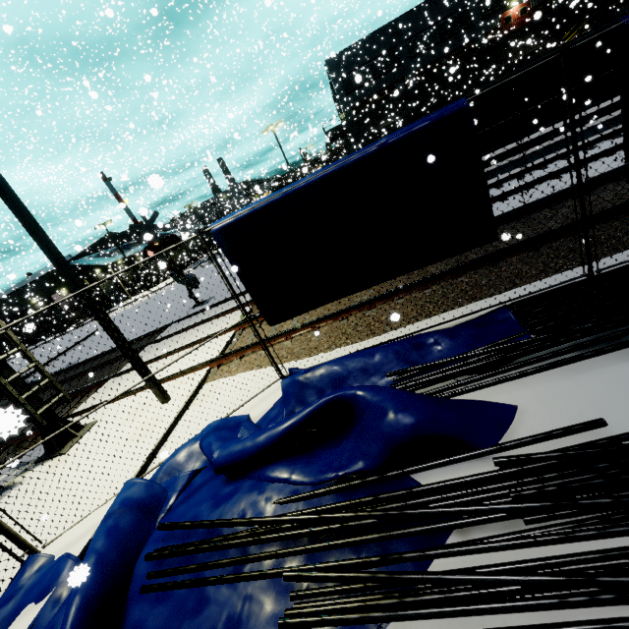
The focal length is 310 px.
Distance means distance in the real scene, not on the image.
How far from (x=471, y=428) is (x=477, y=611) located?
146 cm

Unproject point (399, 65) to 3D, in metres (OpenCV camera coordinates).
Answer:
(10.08, -29.53, 37.28)

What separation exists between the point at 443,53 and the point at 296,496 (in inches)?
1912

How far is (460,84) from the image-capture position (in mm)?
37500

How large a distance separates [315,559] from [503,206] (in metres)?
10.3

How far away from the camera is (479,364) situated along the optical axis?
158 inches

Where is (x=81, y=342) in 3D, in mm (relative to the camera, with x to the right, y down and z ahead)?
(-19981, 2398, 26922)

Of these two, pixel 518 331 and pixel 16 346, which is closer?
pixel 518 331

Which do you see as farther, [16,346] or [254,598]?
[16,346]

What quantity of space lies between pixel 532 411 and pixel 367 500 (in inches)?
79.0

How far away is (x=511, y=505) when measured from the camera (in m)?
2.52

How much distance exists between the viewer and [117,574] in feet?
11.4

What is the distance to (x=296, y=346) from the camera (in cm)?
725

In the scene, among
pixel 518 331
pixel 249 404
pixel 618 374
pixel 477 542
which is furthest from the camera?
pixel 249 404

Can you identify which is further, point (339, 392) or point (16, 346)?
point (16, 346)

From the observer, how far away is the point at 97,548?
3.67 metres

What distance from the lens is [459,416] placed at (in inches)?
132

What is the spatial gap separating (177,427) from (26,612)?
3.06 meters

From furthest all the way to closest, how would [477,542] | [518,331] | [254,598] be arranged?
[518,331] > [254,598] > [477,542]

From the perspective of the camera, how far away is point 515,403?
356 cm

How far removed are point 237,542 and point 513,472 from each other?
278 centimetres

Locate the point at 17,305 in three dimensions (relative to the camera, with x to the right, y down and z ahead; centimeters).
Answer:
(-4390, -138, 4644)

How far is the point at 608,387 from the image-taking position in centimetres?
325
